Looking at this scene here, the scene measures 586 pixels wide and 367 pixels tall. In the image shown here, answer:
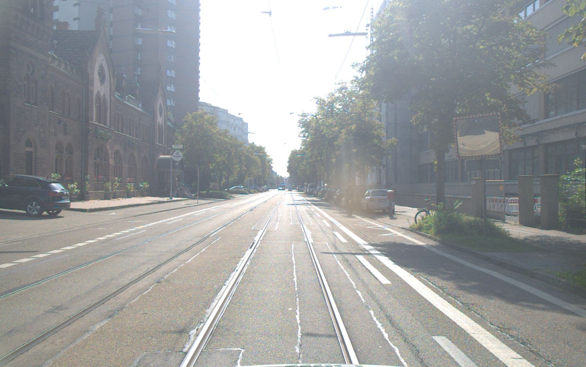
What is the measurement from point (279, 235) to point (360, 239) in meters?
2.55

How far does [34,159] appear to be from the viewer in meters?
27.9

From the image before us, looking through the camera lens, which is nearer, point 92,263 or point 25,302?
point 25,302

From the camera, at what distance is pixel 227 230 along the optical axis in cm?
1683

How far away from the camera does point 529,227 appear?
18.4 m

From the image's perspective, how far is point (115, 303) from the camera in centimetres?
638

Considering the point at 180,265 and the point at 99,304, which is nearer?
the point at 99,304

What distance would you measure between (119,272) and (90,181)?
2857cm

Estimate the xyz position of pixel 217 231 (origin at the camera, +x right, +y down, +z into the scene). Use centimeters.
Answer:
(-277, 166, 1693)

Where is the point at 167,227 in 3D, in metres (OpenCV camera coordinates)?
(-4.87, 1.66, 18.43)

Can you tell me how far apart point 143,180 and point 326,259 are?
41.9 metres

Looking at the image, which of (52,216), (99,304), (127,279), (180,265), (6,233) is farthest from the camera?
(52,216)

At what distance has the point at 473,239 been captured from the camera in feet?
45.2

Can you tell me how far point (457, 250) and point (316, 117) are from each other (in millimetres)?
43951

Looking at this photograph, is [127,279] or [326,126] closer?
[127,279]

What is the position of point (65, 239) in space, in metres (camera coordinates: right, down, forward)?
(-6.65, 1.61, 14.08)

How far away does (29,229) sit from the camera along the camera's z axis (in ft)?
55.3

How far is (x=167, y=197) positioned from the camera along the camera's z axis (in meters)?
48.4

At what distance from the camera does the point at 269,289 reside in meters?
7.60

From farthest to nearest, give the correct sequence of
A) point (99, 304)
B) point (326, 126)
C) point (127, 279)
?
point (326, 126) → point (127, 279) → point (99, 304)

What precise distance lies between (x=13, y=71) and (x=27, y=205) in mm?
8758

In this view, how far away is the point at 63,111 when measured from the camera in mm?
31837

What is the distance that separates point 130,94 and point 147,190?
9.34m
